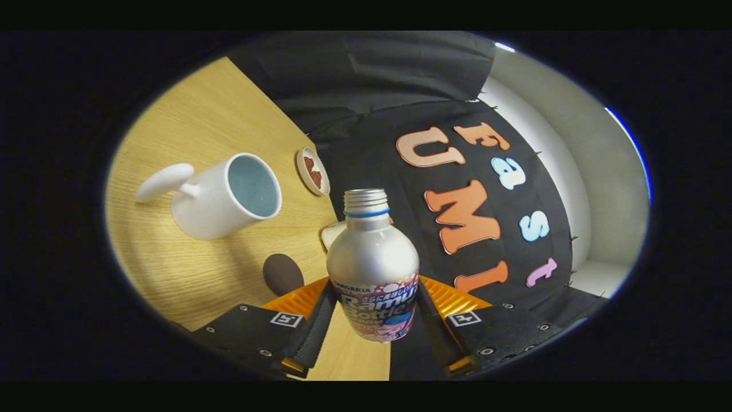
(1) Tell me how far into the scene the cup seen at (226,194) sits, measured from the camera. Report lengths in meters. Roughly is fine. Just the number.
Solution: 0.09
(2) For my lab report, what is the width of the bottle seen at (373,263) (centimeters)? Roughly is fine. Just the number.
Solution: 6
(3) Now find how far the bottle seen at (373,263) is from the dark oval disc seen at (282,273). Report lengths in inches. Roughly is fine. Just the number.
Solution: 9
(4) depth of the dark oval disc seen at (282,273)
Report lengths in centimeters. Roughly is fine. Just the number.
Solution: 25
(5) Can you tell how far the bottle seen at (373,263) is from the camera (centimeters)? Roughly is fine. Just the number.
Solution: 10
